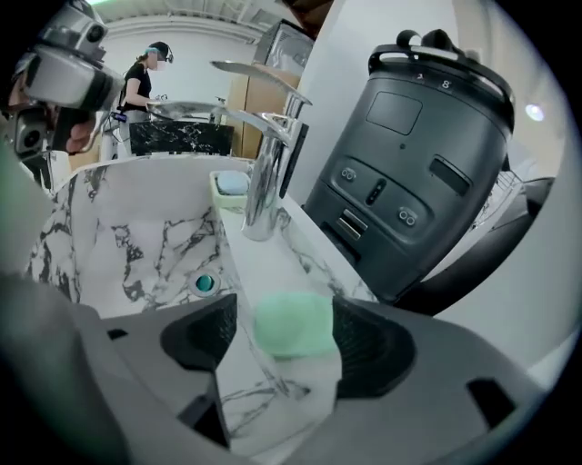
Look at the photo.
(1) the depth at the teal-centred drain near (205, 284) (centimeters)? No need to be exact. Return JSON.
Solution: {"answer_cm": 23}
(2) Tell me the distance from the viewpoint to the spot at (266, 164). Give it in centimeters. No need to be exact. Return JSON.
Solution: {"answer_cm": 13}
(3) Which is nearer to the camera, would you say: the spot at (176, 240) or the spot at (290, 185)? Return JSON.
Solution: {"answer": "spot at (176, 240)"}
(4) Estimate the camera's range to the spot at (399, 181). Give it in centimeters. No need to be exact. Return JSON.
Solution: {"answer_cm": 30}
